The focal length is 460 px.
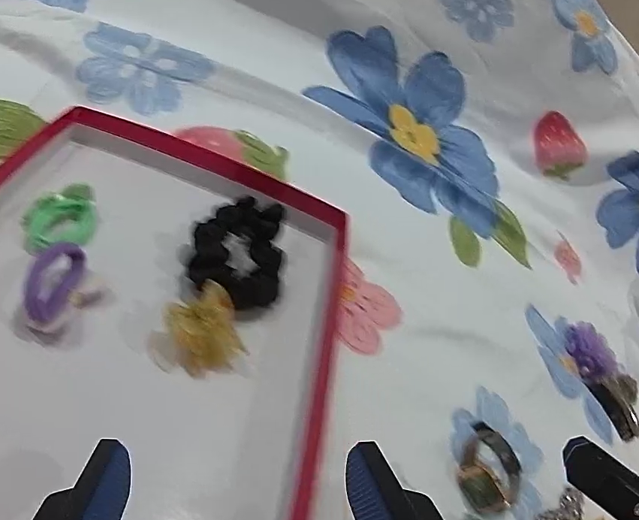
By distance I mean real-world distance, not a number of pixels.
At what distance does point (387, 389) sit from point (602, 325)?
1.705 feet

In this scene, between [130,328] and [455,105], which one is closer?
[130,328]

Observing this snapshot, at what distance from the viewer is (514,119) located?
0.614 meters

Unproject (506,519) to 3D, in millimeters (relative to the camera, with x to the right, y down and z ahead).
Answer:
(135, 166, 261)

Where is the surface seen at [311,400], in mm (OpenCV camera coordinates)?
(-3, 70, 224)

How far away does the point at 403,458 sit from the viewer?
24.6 centimetres

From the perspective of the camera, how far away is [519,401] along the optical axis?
346 millimetres

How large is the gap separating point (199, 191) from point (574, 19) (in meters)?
0.619

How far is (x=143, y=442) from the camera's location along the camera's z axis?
0.180 m

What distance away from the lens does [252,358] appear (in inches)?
9.44

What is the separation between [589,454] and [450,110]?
51.1cm

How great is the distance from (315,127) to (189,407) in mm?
295

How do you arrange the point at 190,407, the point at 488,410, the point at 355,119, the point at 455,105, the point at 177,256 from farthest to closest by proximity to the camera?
the point at 455,105 > the point at 355,119 > the point at 488,410 > the point at 177,256 > the point at 190,407

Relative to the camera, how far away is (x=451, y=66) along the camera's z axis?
1.816 feet

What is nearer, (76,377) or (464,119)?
(76,377)

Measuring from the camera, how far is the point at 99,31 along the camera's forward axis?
1.086 feet

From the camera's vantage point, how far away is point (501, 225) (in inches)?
21.08

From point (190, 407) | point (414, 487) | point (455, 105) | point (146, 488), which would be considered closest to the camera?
point (146, 488)

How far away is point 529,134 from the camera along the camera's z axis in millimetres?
629

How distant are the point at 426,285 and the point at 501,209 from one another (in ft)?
0.764

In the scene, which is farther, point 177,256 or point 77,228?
point 177,256

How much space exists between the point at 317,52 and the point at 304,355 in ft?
1.202

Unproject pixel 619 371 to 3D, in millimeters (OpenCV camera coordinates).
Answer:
(367, 113, 462)
